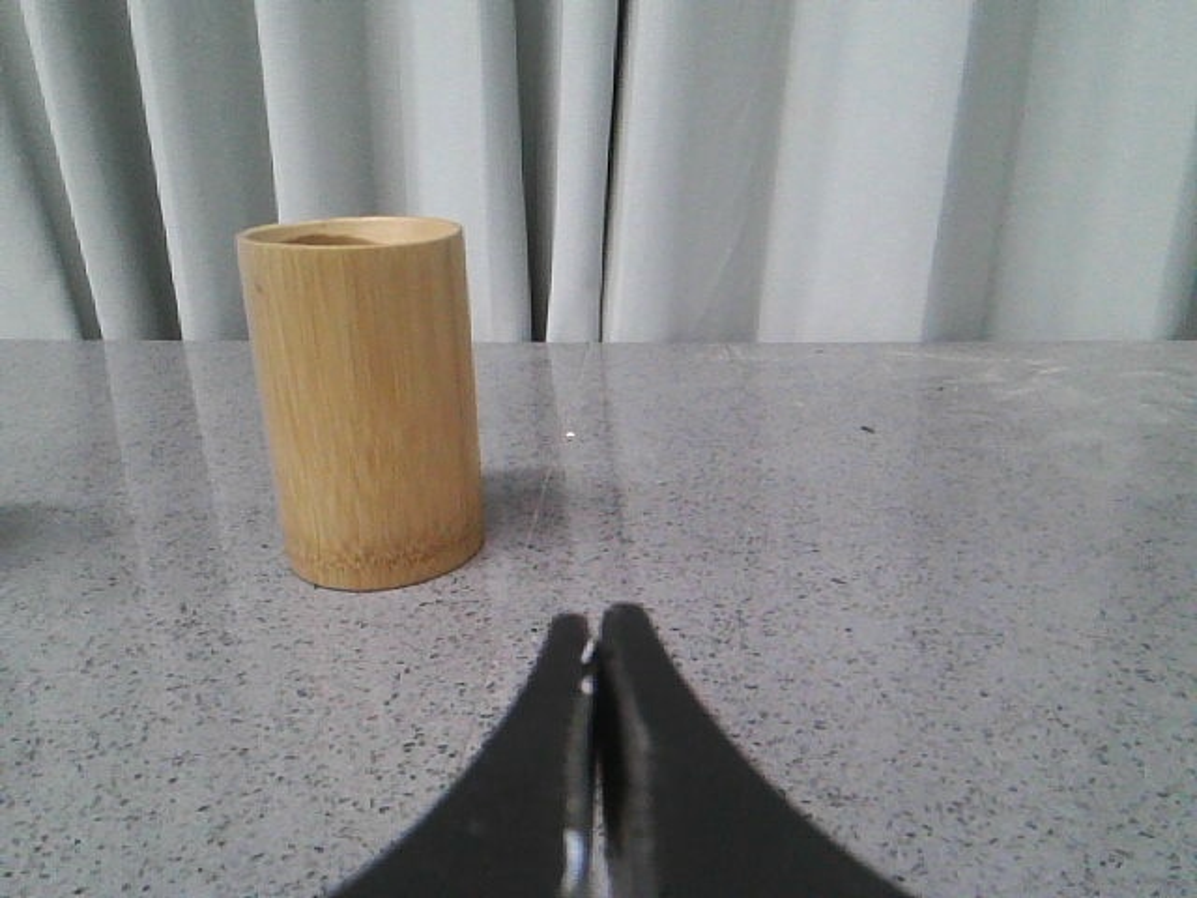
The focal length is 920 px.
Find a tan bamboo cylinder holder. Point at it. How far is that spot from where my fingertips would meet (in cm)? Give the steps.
Where the fingertips would meet: at (616, 679), depth ≈ 11.7 cm
Tan bamboo cylinder holder: at (356, 300), depth ≈ 30.4 cm
Forward = object depth - fingertip depth = 30.4 - 11.7 = 18.7 cm
Right of the fingertips ≈ -8.1 cm
Down from the fingertips ≈ -7.4 cm
Straight-line distance = √(forward² + right² + down²) = √(18.7² + (-8.1)² + (-7.4)²) = 21.7 cm
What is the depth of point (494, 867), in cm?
6.4
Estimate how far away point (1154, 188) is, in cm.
63.6
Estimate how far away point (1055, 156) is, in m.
0.65
